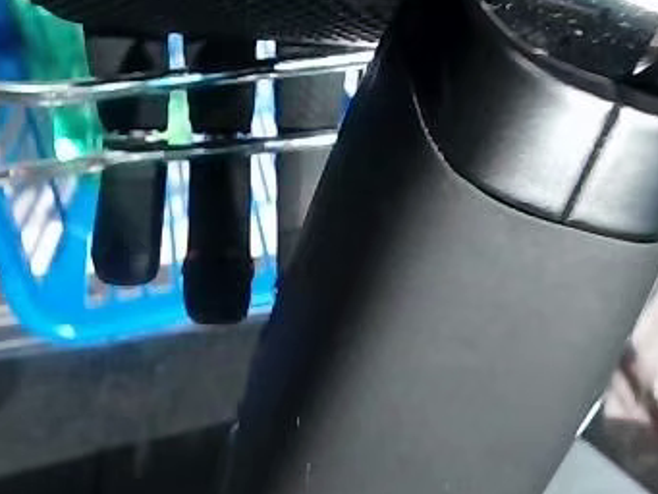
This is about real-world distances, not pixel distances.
[request] Measure the spot at pixel x=143, y=369 to the spot at pixel x=112, y=259, straight line. No need to be exact.
[reply] 44 centimetres.
[request] Say which is more distant from the camera: the spot at pixel x=0, y=404 or the spot at pixel x=213, y=234.
[reply] The spot at pixel x=0, y=404.
[request] How far is the spot at pixel x=161, y=388 from me, looking through this camera? No need to be exact.
[reply] 58 centimetres.
[request] Work out how far the spot at pixel x=161, y=388 is from the spot at pixel x=0, y=404. No need to be exact.
[reply] 13 centimetres.
[request] distance from the spot at pixel x=157, y=363 to the spot at pixel x=205, y=454? No need to be exact.
[reply] 14 centimetres.
